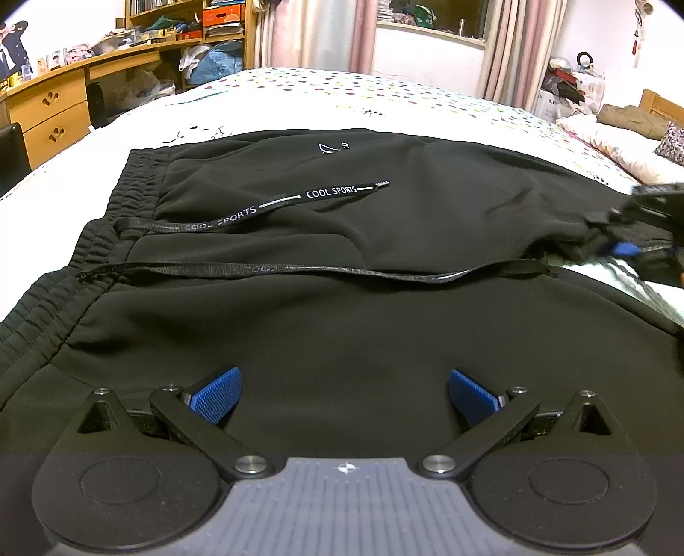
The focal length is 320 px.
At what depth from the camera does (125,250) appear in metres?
0.156

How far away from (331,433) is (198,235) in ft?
0.459

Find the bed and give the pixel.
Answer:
[321, 89]

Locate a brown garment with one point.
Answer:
(624, 124)

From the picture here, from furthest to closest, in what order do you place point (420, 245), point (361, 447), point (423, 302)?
point (420, 245) > point (423, 302) > point (361, 447)

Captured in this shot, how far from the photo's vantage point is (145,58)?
41.31 inches

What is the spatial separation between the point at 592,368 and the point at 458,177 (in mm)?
221

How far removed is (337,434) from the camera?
0.112m

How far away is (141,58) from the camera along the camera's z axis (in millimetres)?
1022

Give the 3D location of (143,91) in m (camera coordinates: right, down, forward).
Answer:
(-1.220, -1.239, 1.337)

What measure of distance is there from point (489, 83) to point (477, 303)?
2.474m

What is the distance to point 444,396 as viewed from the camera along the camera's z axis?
12.8 centimetres

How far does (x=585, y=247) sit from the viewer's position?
9.50 inches

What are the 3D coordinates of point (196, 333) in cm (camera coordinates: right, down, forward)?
(-6.8, 1.7, 13.3)

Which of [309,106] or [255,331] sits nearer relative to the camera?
[255,331]

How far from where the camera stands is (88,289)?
13.4 centimetres

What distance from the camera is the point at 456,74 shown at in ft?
6.034

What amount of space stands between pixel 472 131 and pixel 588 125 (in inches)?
45.08

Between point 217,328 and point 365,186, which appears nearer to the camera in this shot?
point 217,328
